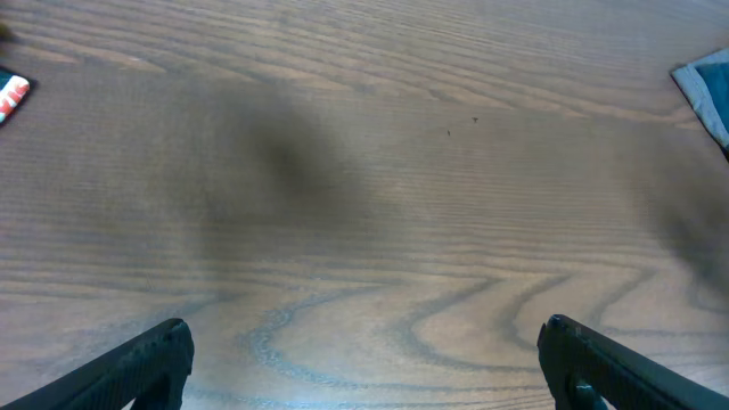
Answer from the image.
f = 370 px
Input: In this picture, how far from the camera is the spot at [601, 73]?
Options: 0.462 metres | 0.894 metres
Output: 0.462 metres
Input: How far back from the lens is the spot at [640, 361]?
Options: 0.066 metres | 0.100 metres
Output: 0.066 metres
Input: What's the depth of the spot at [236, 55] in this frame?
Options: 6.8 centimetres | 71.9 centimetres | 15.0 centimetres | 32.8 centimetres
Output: 32.8 centimetres
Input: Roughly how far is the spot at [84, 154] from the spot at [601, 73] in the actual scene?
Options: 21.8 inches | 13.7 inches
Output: 21.8 inches
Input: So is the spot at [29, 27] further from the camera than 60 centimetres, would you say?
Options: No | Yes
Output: No
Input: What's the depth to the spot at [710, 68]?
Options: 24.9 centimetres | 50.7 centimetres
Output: 50.7 centimetres
